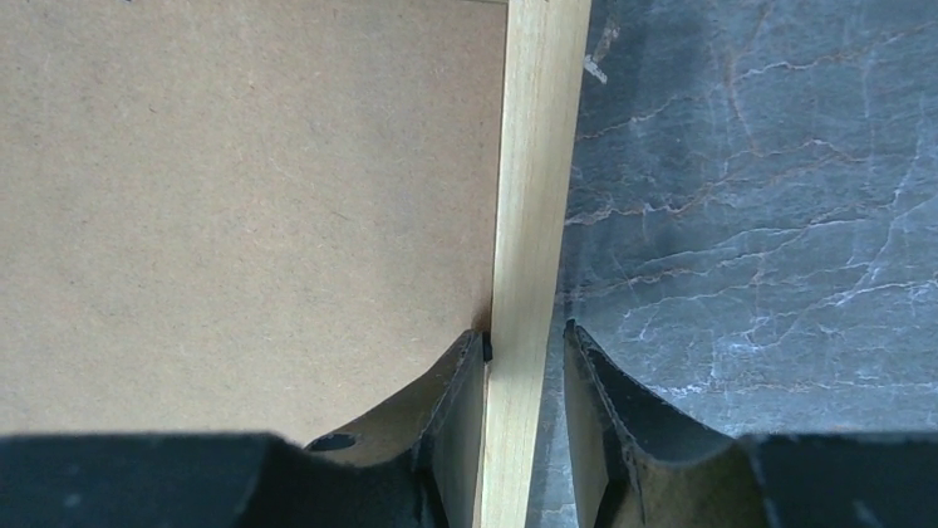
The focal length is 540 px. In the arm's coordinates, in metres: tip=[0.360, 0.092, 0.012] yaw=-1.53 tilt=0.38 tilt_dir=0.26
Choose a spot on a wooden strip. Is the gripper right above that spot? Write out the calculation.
Wooden strip: at (549, 16)
Where the gripper would land: (525, 329)
Offset right in the image ≈ 0.005 m
Offset up in the image ≈ 0.080 m
Image right, in the arm's axes = (cos(yaw), sin(yaw)) = (cos(-1.53), sin(-1.53)) = (0.041, -0.999)
Image up, in the arm's axes = (-sin(yaw), cos(yaw)) = (0.999, 0.041)
Move = offset right × image right + offset up × image up = 0.005 × (0.041, -0.999) + 0.080 × (0.999, 0.041) = (0.080, -0.002) m
Goal = tip + move = (0.360, 0.092) + (0.080, -0.002) = (0.440, 0.090) m
Distance to move = √(0.080² + (-0.002)²) = 0.080 m
Lined up (within 0.02 m)? 0.080 ≥ 0.02, so no
